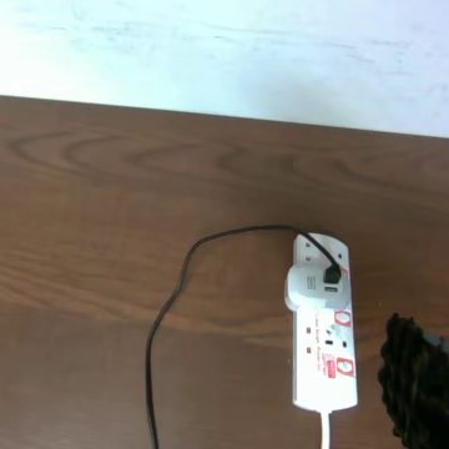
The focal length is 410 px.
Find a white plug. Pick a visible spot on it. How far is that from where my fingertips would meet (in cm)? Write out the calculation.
Where the fingertips would meet: at (168, 371), depth ≈ 9.5 cm
White plug: at (318, 299), depth ≈ 44.4 cm
Forward = object depth − fingertip depth = 44.4 − 9.5 = 34.9 cm
Right of the fingertips ≈ 16.4 cm
Down from the fingertips ≈ 5.0 cm
Total distance = √(forward² + right² + down²) = √(34.9² + 16.4² + 5.0²) = 38.9 cm
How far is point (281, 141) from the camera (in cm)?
62.8
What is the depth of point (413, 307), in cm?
49.6
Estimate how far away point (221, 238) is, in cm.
55.2
